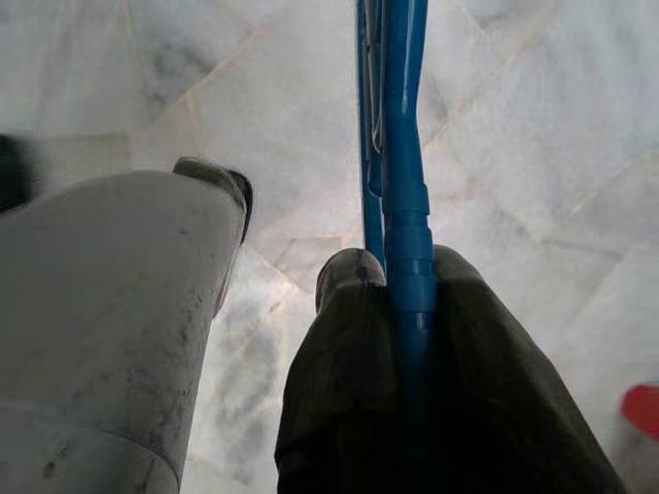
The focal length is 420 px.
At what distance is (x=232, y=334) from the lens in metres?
0.63

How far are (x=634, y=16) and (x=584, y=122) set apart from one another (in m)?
0.16

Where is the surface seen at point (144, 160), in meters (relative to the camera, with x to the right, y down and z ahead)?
(-0.254, -0.113, 0.566)

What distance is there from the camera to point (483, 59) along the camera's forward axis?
1.926 feet

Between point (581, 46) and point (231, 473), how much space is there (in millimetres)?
856

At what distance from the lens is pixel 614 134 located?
0.64 meters

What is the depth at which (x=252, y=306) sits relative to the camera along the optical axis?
2.047 feet

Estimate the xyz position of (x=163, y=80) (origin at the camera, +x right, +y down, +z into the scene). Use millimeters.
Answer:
(-222, -215, 548)

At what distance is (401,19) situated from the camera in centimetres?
8.7

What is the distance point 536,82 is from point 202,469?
795 mm

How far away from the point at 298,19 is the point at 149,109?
0.23 metres

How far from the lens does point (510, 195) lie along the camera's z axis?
638 mm

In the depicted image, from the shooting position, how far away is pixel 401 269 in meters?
0.07

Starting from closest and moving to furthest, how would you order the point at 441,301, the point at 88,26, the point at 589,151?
1. the point at 441,301
2. the point at 88,26
3. the point at 589,151

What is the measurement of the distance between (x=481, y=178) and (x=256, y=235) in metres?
0.34

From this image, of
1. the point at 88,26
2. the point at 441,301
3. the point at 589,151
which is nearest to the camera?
the point at 441,301

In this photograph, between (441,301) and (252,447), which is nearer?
(441,301)

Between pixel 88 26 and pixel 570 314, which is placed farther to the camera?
pixel 570 314

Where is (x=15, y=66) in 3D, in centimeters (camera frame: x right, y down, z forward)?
(-39.8, -22.4, 52.4)

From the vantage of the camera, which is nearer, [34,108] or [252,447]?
[34,108]

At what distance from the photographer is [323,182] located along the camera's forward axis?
596 mm

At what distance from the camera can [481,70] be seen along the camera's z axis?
0.59 metres

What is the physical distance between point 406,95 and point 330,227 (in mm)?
523
